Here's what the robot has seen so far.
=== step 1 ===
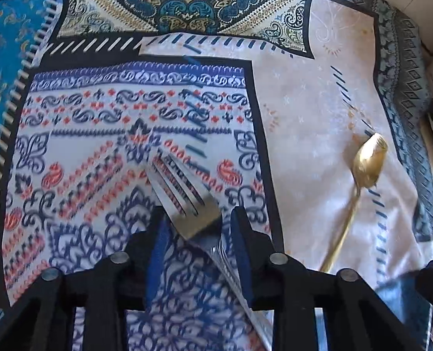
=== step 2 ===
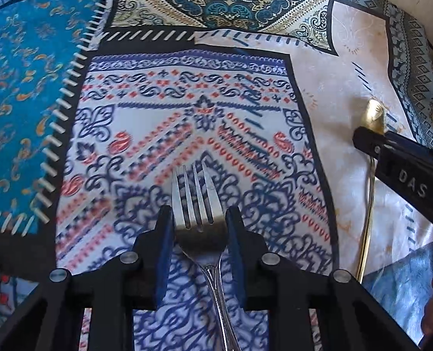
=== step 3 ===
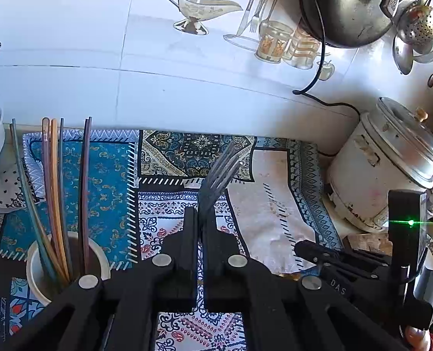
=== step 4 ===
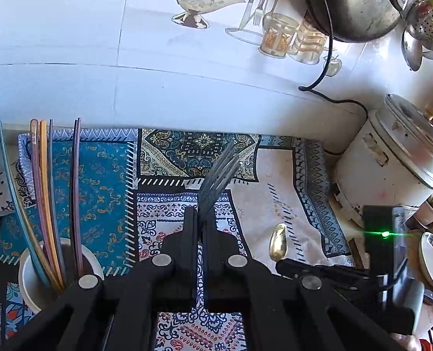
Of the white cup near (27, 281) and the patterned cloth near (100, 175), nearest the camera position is the white cup.
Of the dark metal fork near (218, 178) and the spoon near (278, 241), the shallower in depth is the dark metal fork.
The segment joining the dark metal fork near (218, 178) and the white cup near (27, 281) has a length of 8.5 in.
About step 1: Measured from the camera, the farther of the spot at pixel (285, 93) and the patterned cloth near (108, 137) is the spot at pixel (285, 93).
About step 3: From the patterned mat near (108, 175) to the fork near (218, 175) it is 13.0 in.
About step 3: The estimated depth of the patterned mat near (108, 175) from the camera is 15.5 in.
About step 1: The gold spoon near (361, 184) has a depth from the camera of 6.4 in.
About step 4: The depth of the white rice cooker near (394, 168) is 14.5 in.
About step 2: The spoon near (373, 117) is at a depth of 7.3 in.
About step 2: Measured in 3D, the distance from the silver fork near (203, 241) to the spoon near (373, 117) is 7.5 in.
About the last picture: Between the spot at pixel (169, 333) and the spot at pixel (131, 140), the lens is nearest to the spot at pixel (169, 333).
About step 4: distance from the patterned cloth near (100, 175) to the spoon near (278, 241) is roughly 12.9 in
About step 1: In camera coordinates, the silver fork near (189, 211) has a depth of 4.9 in.
